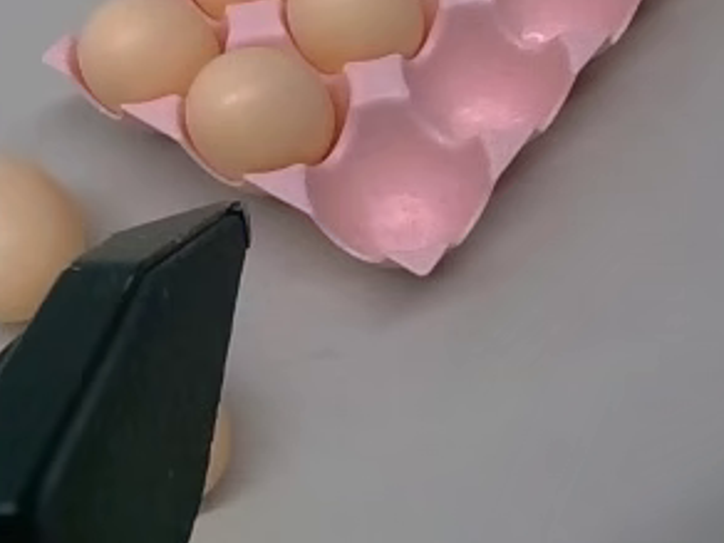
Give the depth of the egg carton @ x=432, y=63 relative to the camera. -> ~28.7 cm.
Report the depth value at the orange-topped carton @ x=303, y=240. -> Not found.
